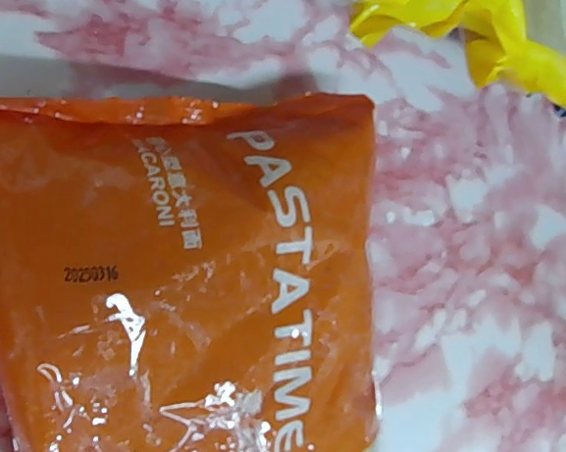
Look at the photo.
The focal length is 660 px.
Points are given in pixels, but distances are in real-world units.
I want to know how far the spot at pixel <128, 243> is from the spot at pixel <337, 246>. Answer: 83 mm
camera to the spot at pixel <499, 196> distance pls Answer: 399 mm
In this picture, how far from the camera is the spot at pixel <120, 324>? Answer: 189 mm
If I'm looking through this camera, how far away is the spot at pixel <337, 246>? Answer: 243 mm
